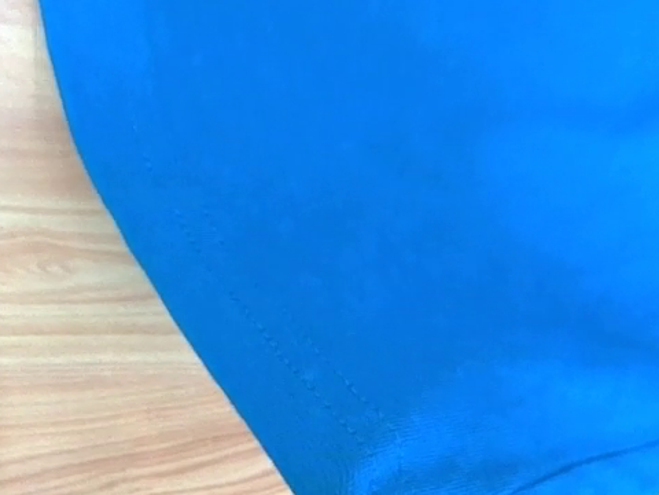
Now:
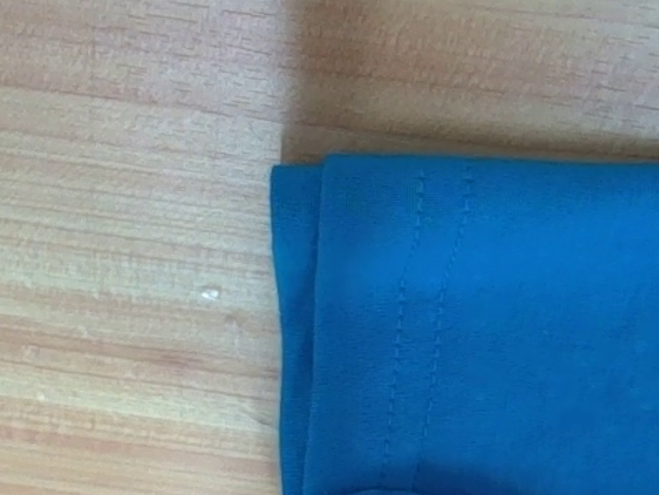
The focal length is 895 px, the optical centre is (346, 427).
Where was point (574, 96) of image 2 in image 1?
out of view
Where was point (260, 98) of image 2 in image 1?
out of view
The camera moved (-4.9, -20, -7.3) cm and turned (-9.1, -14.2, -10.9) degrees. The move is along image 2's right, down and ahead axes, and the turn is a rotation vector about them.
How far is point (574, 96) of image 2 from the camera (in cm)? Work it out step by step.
Same point in image 1: out of view, so can't triangulate
Depth by eye ~ 12.4 cm
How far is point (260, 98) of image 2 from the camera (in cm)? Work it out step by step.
Same point in image 1: out of view, so can't triangulate
Depth by eye ~ 12.8 cm
